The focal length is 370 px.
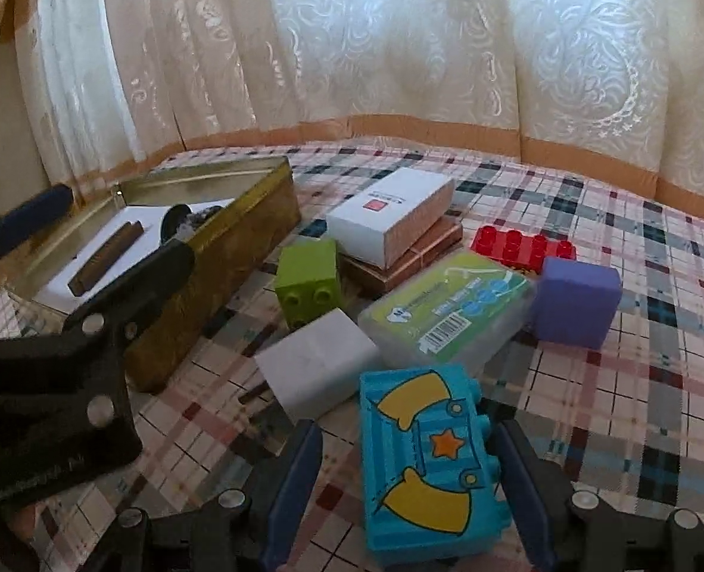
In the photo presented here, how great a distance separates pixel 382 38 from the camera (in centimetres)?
35.5

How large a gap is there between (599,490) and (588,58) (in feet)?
1.10

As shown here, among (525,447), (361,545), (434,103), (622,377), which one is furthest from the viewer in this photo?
(434,103)

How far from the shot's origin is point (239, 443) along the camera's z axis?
0.15m

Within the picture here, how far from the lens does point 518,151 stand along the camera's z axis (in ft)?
1.11

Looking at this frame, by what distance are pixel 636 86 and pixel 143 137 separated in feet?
2.62

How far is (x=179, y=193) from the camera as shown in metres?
0.36

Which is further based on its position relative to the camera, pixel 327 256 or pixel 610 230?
pixel 610 230

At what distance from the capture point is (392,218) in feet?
0.63

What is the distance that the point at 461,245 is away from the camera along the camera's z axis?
0.769 feet

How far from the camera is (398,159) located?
1.256ft

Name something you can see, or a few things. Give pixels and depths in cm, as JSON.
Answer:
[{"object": "turquoise plastic toy train block", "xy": [429, 462], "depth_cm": 9.8}]

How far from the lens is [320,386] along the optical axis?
0.14 meters

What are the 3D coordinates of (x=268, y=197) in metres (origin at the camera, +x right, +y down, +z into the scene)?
(-0.061, -0.064, 0.254)

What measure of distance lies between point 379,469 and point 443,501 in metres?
0.02

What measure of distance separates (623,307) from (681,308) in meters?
0.05

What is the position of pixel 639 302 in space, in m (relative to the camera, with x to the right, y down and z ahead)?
(0.172, 0.004, 0.171)

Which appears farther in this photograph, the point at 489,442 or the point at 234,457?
the point at 234,457
